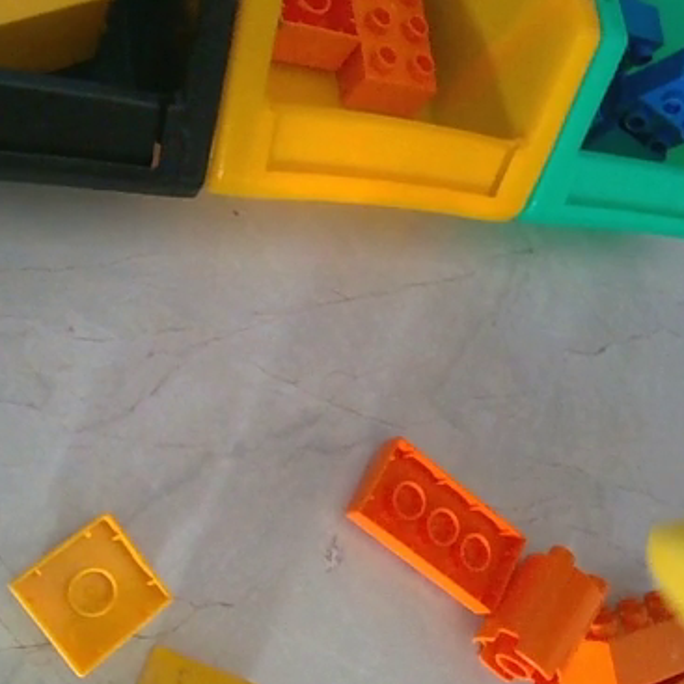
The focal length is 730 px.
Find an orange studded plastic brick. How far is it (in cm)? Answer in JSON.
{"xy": [90, 593], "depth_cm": 19.8}
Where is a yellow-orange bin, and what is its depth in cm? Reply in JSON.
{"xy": [511, 15], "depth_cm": 25.4}
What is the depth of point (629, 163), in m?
0.280
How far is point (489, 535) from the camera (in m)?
0.262
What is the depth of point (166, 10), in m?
0.207
